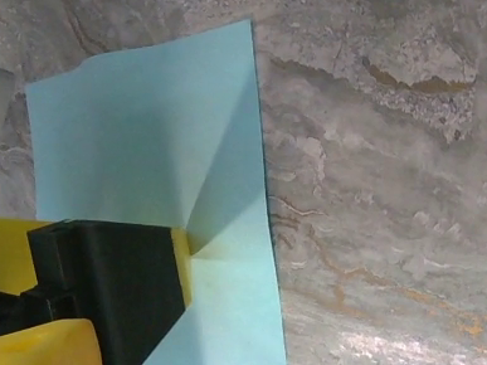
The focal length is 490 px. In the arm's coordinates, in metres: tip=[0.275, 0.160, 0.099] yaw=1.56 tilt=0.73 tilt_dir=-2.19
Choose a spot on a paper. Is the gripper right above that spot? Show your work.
Paper: at (147, 134)
Going straight down, the gripper lands at: (459, 248)
Offset right in the picture: about -0.156 m
Offset up in the picture: about 0.039 m
Picture right, in the arm's axes = (cos(yaw), sin(yaw)) = (cos(1.56), sin(1.56)) = (0.011, 1.000)
Picture up, in the arm's axes = (-sin(yaw), cos(yaw)) = (-1.000, 0.011)
Move = offset right * picture right + offset up * picture up = -0.156 * (0.011, 1.000) + 0.039 * (-1.000, 0.011) = (-0.041, -0.156) m
Target = tip + move = (0.275, 0.160) + (-0.041, -0.156) = (0.234, 0.004) m
Distance to move = sqrt((-0.041)^2 + (-0.156)^2) = 0.161 m
Lined up (within 0.02 m)? 0.161 >= 0.02, so no
